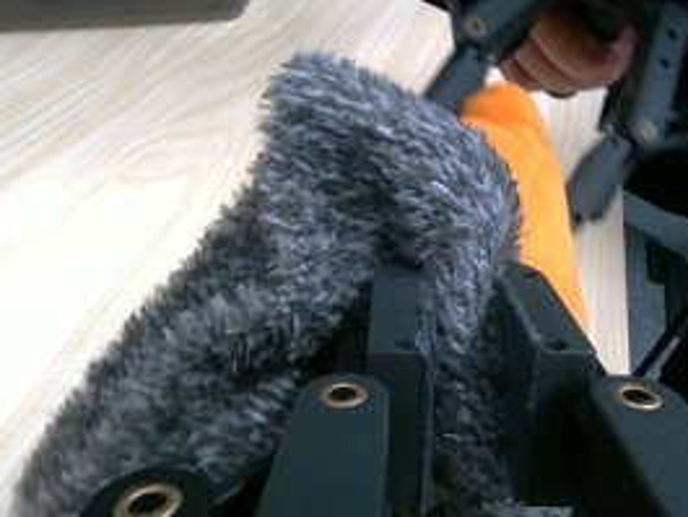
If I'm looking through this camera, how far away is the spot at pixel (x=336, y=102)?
0.084 m
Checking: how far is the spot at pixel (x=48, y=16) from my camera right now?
0.314 m
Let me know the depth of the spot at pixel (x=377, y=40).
0.417 m
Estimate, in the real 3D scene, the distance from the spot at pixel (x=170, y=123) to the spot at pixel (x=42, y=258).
0.101 m
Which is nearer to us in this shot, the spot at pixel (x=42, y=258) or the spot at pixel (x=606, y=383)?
the spot at pixel (x=606, y=383)
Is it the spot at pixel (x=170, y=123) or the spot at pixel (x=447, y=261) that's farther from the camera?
the spot at pixel (x=170, y=123)
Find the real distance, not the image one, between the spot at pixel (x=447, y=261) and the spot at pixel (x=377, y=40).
0.372 m
